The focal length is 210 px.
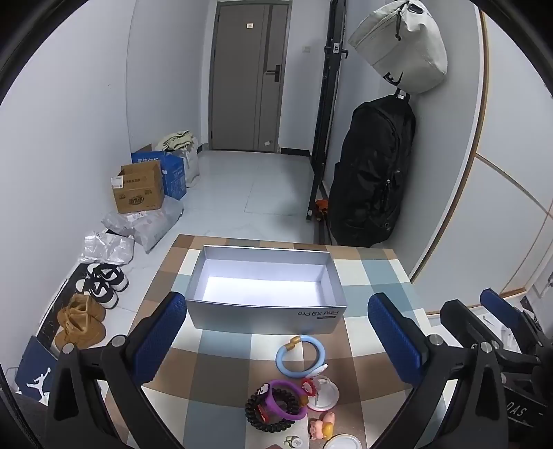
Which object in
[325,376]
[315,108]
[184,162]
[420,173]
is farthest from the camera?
[315,108]

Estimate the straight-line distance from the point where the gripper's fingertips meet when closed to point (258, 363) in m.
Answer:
0.140

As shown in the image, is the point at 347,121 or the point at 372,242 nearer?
the point at 372,242

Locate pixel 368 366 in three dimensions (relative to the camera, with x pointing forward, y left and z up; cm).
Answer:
(20.9, -11.4, -16.2)

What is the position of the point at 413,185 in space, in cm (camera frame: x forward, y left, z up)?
(46.1, -35.9, 13.1)

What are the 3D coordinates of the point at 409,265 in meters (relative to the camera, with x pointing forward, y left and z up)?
(0.467, -0.343, -0.077)

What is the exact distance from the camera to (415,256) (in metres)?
0.446

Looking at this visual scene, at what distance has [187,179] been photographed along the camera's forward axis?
1.402m

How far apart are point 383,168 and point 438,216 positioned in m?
0.170

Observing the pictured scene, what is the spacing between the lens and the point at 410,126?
400 mm

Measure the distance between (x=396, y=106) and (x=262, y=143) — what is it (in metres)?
2.118

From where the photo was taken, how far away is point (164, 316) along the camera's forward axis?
7.9cm

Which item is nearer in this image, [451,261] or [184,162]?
[451,261]

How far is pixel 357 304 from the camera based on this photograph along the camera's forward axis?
0.293 meters

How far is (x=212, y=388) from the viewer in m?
0.180

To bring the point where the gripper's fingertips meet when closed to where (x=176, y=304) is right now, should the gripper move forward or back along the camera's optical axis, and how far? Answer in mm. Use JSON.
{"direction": "back", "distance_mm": 40}

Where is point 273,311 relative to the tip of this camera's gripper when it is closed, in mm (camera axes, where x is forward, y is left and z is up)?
(84, 2, -45)

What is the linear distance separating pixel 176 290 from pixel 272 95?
2.350 m

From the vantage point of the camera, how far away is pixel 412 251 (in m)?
0.459

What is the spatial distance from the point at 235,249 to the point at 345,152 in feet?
1.532

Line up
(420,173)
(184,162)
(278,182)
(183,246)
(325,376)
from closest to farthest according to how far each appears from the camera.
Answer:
(325,376) → (183,246) → (420,173) → (184,162) → (278,182)

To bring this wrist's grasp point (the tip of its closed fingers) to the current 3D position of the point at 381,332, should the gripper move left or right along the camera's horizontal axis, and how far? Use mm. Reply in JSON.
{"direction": "right", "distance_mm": 50}

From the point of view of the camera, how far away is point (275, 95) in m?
1.975

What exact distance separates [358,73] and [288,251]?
3.444 ft

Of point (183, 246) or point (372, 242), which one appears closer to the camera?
point (183, 246)

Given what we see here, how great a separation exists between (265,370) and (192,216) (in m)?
1.127

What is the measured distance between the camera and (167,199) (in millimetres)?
1102
